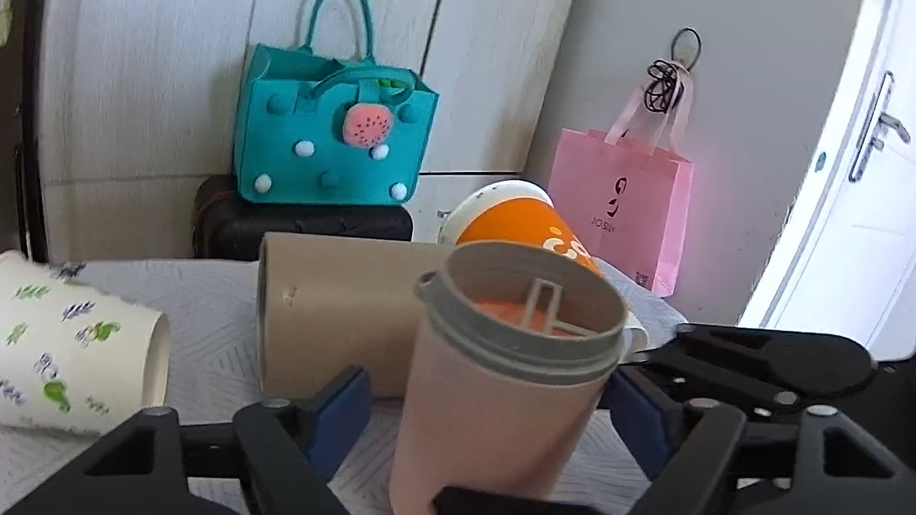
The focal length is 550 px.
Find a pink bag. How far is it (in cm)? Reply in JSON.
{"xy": [621, 192], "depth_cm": 98.1}
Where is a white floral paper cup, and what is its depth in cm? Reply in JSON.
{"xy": [49, 350], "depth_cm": 14.5}
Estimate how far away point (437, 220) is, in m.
1.220
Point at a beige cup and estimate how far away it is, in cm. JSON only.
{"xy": [520, 333], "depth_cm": 13.7}
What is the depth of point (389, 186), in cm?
85.7
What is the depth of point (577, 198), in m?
1.054
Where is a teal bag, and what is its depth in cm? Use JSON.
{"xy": [321, 129], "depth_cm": 73.3}
